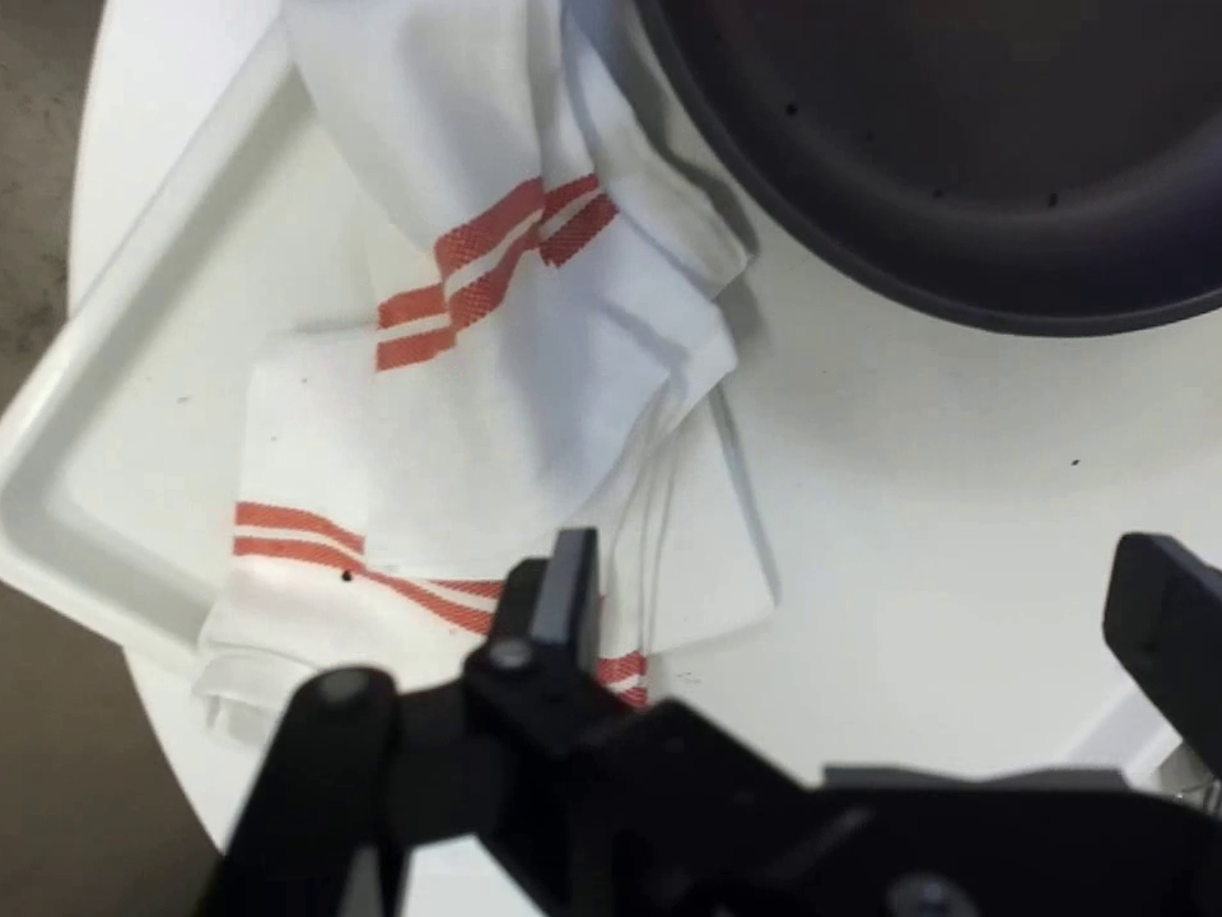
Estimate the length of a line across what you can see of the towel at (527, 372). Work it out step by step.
Physical size ≈ 16.0 cm
Opposite edges: (253, 372), (726, 372)
Size in pixels = 726 - 253 = 473 px
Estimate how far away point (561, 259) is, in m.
0.315
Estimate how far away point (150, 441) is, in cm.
33.5
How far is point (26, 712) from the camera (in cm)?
114.4
